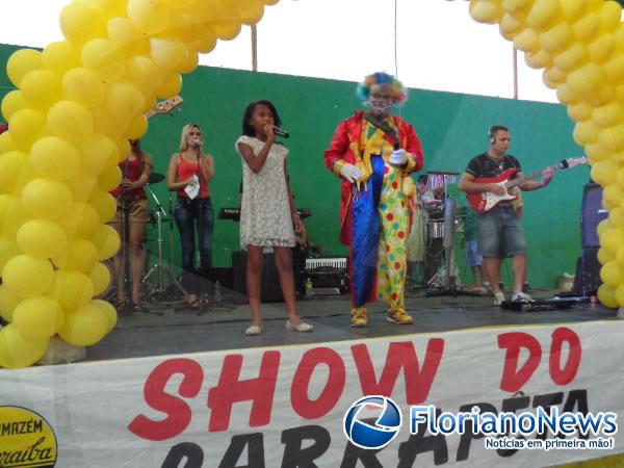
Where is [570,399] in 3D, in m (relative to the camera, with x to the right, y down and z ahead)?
(1.07, 0.69, 2.49)

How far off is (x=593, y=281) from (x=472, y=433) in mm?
1704

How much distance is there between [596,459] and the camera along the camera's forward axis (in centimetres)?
244

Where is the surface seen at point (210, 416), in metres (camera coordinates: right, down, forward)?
(-0.33, 0.60, 1.97)

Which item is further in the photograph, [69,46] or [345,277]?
[345,277]

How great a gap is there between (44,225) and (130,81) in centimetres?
54

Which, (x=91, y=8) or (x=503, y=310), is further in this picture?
(x=503, y=310)

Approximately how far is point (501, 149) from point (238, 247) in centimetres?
176

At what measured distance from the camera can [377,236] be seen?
285cm

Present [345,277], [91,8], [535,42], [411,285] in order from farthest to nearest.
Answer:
[345,277], [411,285], [535,42], [91,8]

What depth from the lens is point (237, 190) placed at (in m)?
4.25

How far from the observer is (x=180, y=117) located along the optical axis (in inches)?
160

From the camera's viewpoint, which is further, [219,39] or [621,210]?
[621,210]

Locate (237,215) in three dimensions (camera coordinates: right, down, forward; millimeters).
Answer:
(-513, -126, 4125)

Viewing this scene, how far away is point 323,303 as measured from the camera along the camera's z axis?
338cm

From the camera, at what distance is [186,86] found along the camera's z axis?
4055 mm

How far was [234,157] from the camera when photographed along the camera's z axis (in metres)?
3.79

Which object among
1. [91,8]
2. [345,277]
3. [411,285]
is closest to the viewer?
[91,8]

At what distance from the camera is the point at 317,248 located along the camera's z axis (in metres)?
4.51

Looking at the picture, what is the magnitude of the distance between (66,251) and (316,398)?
38.8 inches

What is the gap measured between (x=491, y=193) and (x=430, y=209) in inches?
16.5

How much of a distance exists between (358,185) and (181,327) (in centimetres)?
104

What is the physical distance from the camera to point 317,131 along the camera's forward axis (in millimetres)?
4508
